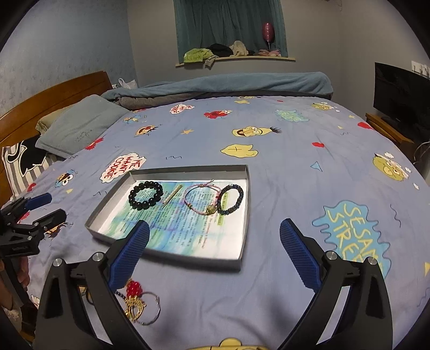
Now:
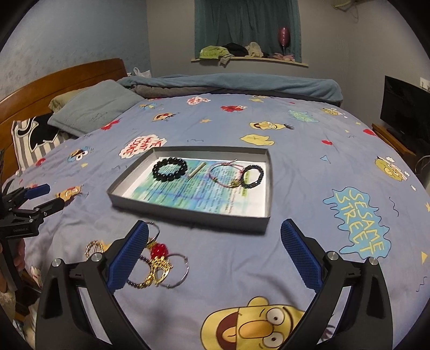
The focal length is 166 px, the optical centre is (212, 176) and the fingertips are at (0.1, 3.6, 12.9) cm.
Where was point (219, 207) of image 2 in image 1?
[192, 240]
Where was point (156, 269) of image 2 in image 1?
[131, 307]
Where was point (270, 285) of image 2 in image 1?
[243, 328]
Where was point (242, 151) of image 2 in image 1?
[219, 170]
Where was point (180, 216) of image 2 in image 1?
[151, 253]
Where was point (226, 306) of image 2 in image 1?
[198, 345]
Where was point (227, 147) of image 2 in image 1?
[202, 166]
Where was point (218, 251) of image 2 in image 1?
[189, 290]
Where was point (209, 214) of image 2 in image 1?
[178, 254]
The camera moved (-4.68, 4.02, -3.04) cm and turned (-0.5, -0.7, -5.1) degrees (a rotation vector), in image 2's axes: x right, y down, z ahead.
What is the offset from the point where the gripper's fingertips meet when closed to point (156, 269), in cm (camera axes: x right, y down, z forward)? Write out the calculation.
Match in image 1: (131, 307)
Lens distortion: too large to triangulate
Estimated depth ≈ 18.1 cm
Right of the camera ≈ -7.3 cm
Down from the camera ≈ 12.0 cm
From the fingertips = (right, down, depth) - fingertips = (-7.3, 12.0, 18.1) - (0.1, 3.6, 12.9) = (-7.4, 8.4, 5.2) cm
Between the fingers? no
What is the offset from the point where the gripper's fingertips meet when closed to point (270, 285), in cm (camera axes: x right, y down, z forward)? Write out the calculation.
Match in image 1: (243, 328)
Lens distortion: too large to triangulate
Estimated depth ≈ 15.3 cm
Right of the camera ≈ 6.7 cm
Down from the camera ≈ 12.7 cm
From the fingertips = (right, down, depth) - fingertips = (6.7, 12.7, 15.3) - (0.1, 3.6, 12.9) = (6.6, 9.1, 2.4) cm
Between the fingers? no
